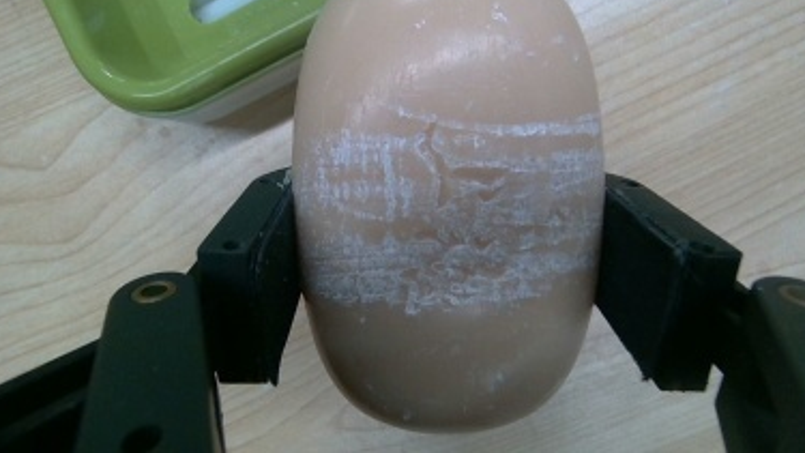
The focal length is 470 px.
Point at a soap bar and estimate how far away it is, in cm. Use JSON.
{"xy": [449, 149], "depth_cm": 6.5}
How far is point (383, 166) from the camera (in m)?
0.066
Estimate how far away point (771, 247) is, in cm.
14.3
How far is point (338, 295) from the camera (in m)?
0.073
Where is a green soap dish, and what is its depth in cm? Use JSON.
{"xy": [185, 13], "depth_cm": 14.0}
